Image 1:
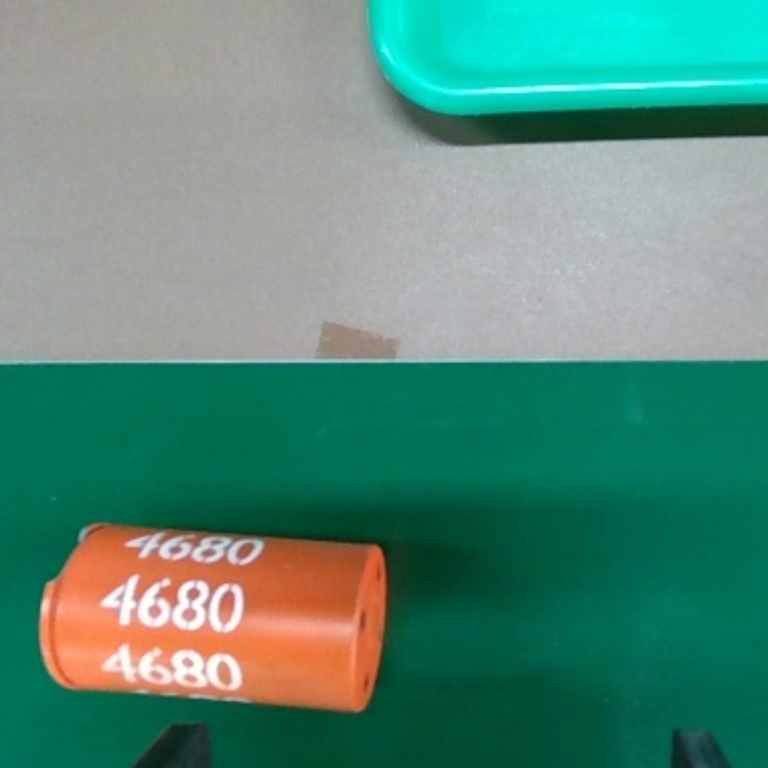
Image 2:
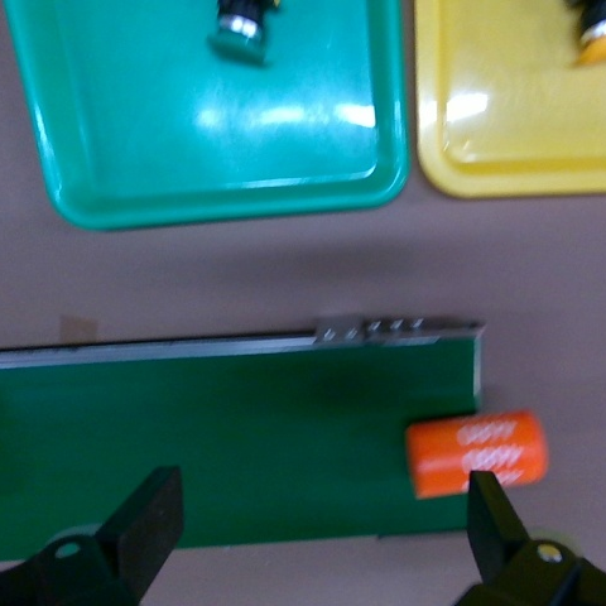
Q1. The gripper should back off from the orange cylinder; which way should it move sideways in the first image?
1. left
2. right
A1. 2

